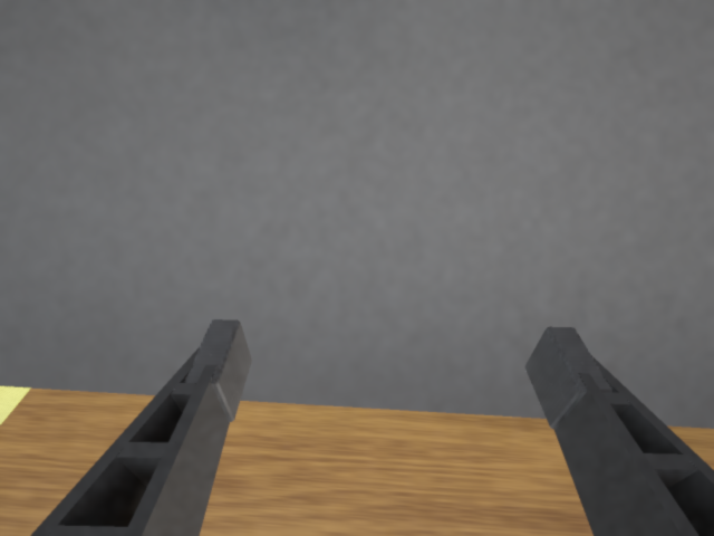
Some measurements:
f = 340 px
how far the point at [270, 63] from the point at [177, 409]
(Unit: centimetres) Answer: The distance is about 12.1 cm.
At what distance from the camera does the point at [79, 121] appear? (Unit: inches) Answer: The depth is 5.8 in.
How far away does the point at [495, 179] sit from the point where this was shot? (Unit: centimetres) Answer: Estimated at 15.5 cm.
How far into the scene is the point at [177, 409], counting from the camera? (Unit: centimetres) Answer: 8.3 cm or so.
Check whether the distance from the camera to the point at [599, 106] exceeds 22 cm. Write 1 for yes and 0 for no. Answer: 0
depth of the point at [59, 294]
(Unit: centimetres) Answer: The depth is 22.4 cm.
